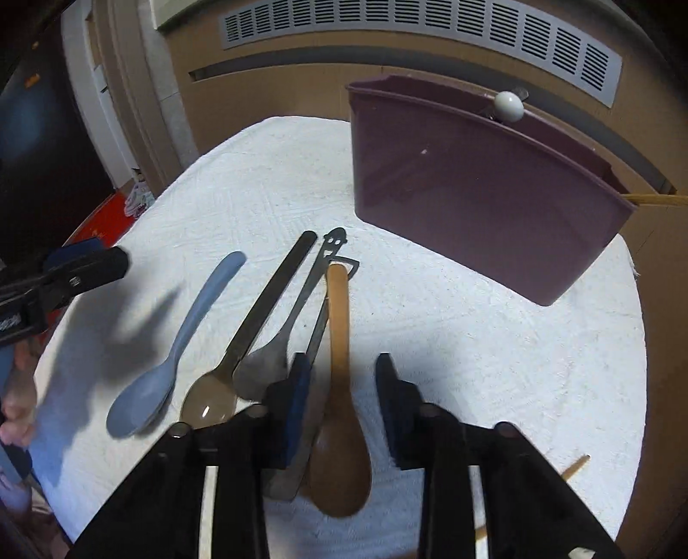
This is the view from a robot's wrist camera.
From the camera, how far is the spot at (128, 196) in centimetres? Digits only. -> 112.1
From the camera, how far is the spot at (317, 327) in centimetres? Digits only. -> 15.3
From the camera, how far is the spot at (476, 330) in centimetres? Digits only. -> 14.7
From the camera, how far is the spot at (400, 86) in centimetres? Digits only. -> 15.4
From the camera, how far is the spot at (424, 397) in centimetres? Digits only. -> 12.7
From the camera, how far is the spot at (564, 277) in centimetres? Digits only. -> 12.5
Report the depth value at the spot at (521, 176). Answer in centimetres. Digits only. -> 10.2
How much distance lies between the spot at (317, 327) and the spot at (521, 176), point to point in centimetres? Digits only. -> 14.2
